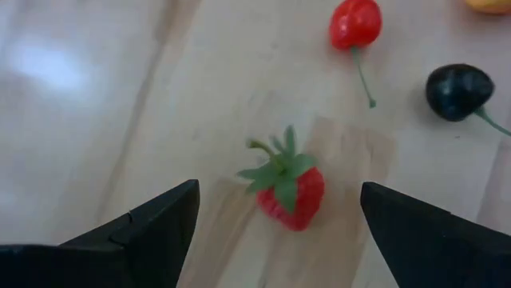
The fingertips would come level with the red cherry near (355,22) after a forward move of 0.039 m.
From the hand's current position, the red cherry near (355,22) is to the right.
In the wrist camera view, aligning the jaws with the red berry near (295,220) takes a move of 0.007 m right and 0.015 m down.
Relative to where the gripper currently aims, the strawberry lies 0.003 m right and 0.004 m up.
